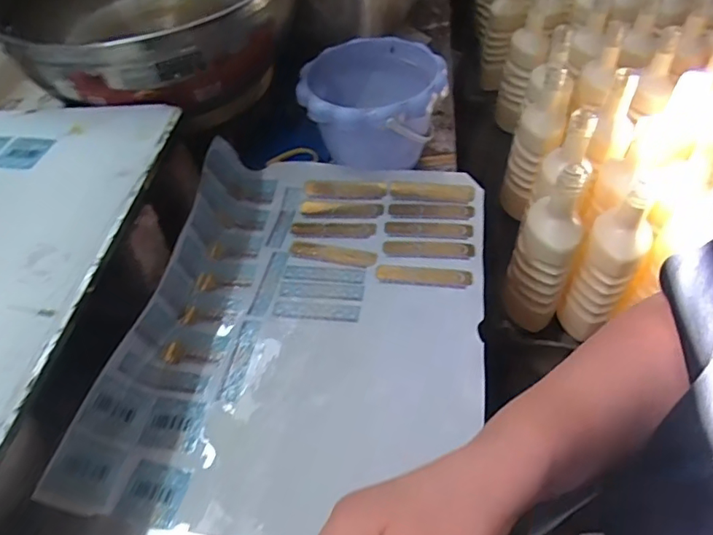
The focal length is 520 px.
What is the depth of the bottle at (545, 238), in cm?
69.4
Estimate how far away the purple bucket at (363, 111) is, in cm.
60.0
